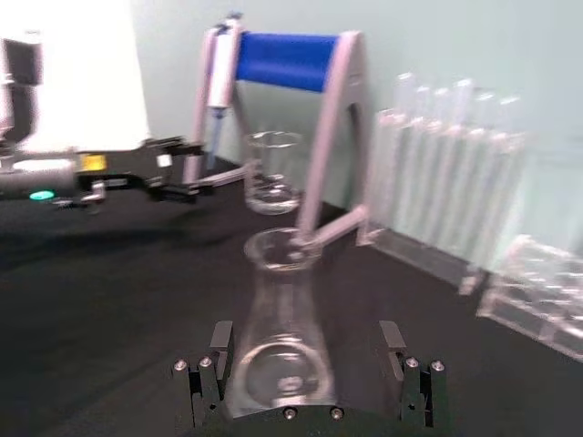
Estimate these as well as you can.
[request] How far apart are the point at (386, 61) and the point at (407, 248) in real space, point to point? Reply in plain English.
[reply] approx 25.7 centimetres
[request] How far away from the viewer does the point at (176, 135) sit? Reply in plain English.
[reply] Estimated at 99.5 centimetres.
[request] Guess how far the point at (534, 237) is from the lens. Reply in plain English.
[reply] Roughly 41.6 centimetres from the viewpoint.
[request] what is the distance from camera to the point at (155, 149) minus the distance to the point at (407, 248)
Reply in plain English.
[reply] Just about -6.6 centimetres.
